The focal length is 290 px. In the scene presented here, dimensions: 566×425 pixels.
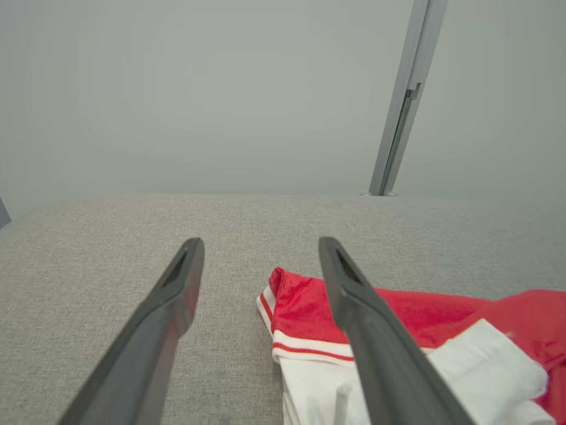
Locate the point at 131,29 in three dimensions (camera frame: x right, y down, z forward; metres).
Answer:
(-0.294, -0.357, 0.552)

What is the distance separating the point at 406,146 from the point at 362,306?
731mm

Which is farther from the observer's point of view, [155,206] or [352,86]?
[352,86]

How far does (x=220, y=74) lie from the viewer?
1.985 ft

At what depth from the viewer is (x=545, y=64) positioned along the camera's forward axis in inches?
25.59

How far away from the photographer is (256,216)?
1.173ft

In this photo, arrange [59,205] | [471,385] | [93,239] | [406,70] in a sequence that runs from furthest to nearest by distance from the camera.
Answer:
[406,70] → [59,205] → [93,239] → [471,385]

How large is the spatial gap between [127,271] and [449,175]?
78.5cm

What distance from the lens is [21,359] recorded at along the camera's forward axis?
17.7cm

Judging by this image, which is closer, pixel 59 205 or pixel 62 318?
pixel 62 318

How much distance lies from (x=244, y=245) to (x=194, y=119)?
0.445m

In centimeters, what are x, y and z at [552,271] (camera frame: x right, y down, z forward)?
(27.7, 6.1, 29.2)

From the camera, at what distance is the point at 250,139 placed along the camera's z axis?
0.672m

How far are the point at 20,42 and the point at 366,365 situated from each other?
0.809m

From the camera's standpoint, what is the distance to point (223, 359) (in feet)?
0.611

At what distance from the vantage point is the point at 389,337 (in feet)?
0.217

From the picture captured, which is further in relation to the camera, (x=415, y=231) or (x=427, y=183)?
(x=427, y=183)

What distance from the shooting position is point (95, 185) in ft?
2.259

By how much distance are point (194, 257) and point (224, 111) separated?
607 millimetres

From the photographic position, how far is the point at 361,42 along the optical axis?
0.604 metres

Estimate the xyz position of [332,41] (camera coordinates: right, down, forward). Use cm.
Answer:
(10.2, -34.7, 59.7)

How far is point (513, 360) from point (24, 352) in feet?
1.004

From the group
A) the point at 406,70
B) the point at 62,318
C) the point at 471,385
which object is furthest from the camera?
the point at 406,70
